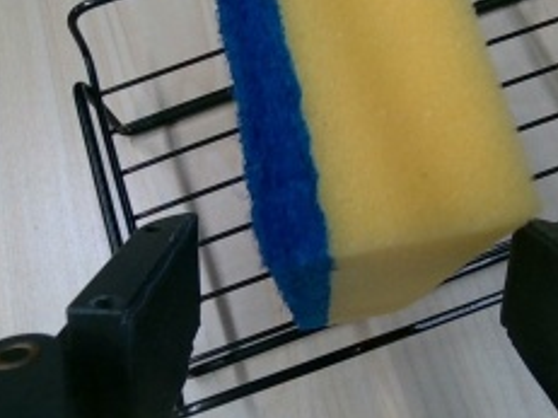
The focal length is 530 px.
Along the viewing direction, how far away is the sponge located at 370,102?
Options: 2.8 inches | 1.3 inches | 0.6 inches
2.8 inches
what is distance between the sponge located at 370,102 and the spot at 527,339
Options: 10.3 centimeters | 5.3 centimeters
5.3 centimeters
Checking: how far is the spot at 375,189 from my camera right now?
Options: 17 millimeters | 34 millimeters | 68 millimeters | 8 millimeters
68 millimeters
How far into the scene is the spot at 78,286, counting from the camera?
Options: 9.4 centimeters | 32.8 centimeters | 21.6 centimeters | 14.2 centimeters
21.6 centimeters
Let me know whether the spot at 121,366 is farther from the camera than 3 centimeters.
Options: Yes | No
Yes
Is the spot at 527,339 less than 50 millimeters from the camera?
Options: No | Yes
No
